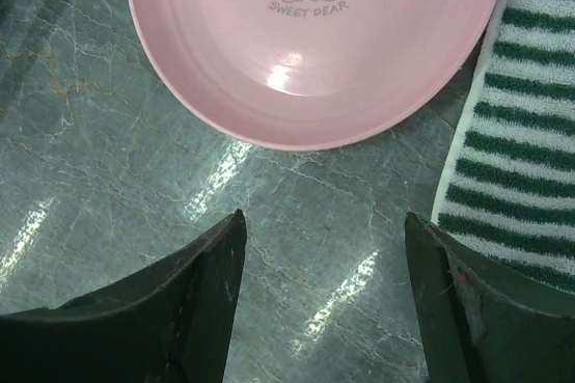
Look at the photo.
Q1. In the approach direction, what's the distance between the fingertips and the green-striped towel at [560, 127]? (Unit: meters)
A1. 0.063 meters

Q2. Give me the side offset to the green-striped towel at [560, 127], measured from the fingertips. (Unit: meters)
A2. right 0.116 meters

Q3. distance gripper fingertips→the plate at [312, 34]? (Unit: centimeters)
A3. 12.3 centimeters

